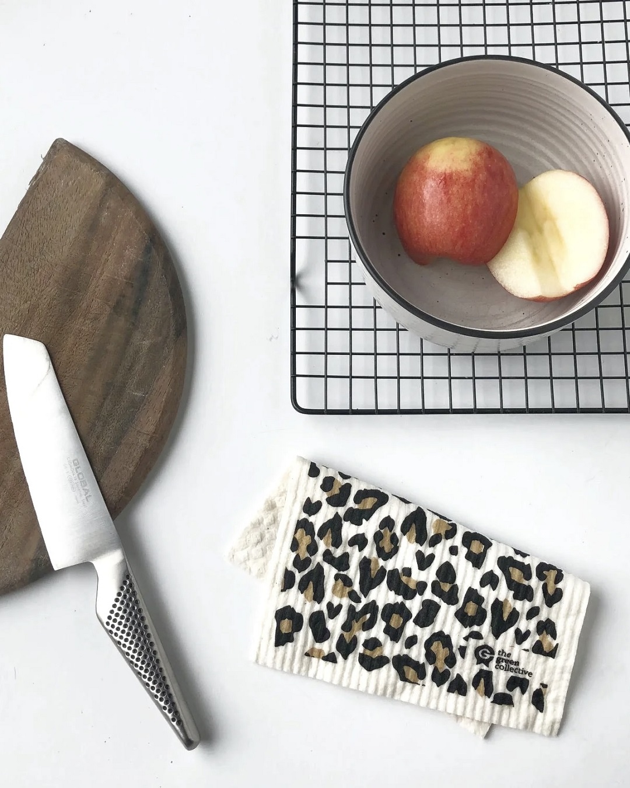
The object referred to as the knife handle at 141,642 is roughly 12.0cm long.
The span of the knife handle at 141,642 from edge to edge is 2.2cm.
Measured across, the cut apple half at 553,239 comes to 7.1cm.
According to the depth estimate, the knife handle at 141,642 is 59.7cm from the camera.
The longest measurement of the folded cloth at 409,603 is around 20.5cm.
